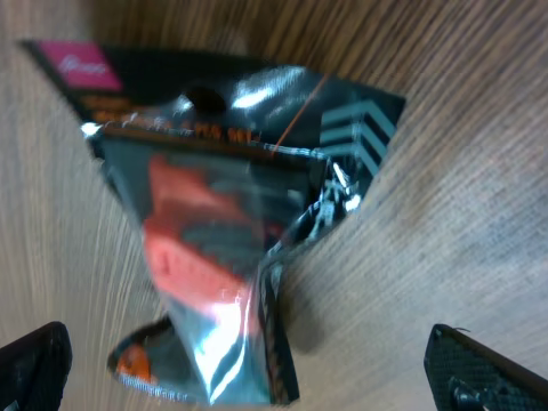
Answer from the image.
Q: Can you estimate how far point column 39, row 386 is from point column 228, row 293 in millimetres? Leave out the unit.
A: 52
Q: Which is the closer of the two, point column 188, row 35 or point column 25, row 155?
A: point column 188, row 35
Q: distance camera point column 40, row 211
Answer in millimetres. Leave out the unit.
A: 144
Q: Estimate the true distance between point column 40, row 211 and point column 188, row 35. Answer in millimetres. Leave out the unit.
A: 103
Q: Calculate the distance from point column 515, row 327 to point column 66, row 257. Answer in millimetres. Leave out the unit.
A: 174
